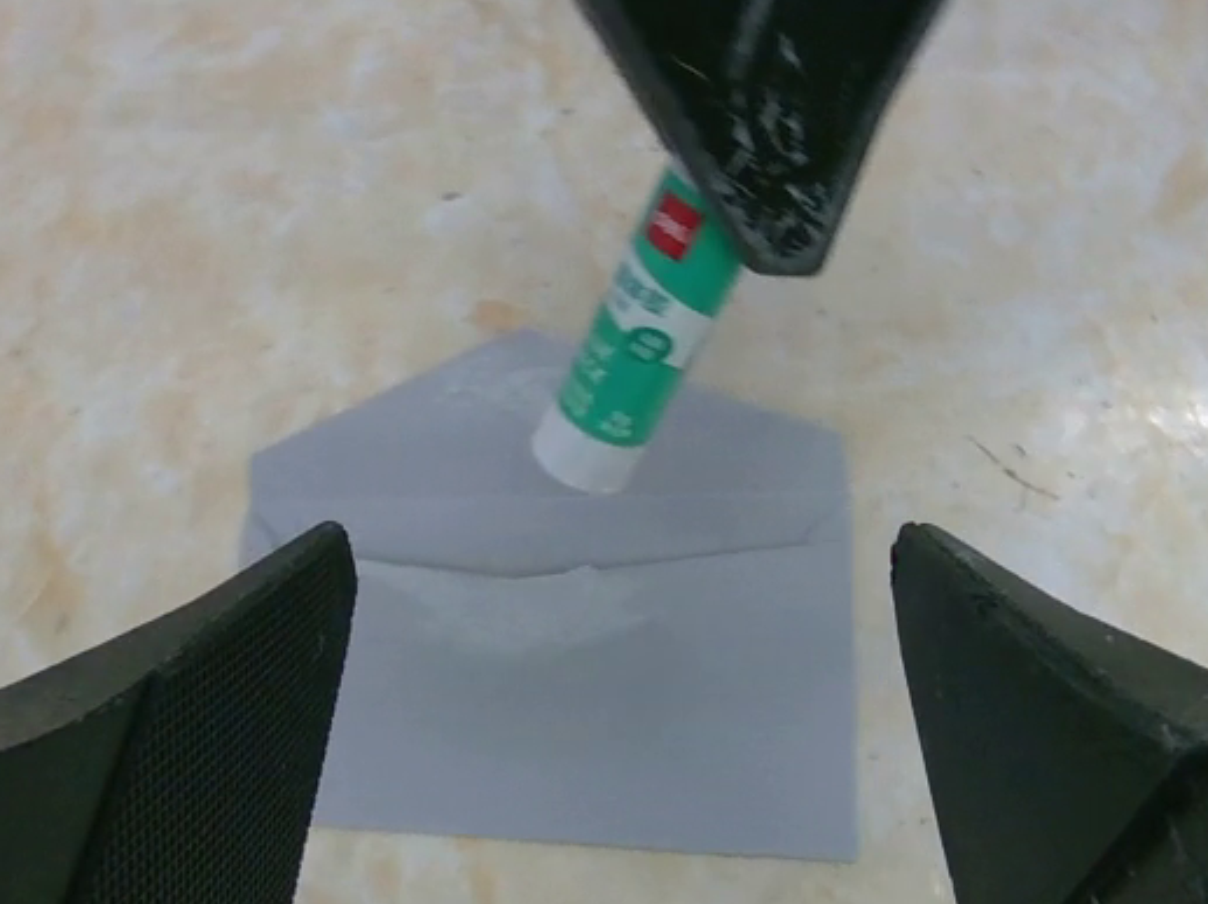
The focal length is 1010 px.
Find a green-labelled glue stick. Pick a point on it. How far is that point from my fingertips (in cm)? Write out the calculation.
Where the fingertips would meet: at (623, 554), depth ~ 14.9 cm
Green-labelled glue stick: at (678, 265), depth ~ 16.1 cm
Ahead = object depth - fingertip depth = 16.1 - 14.9 = 1.2 cm
Right of the fingertips ~ 0.9 cm
Down from the fingertips ~ -4.4 cm
Distance = sqrt(ahead**2 + right**2 + down**2) = sqrt(1.2**2 + 0.9**2 + (-4.4)**2) = 4.6 cm
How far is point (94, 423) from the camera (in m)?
0.41
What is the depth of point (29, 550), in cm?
40.1
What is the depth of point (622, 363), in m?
0.17
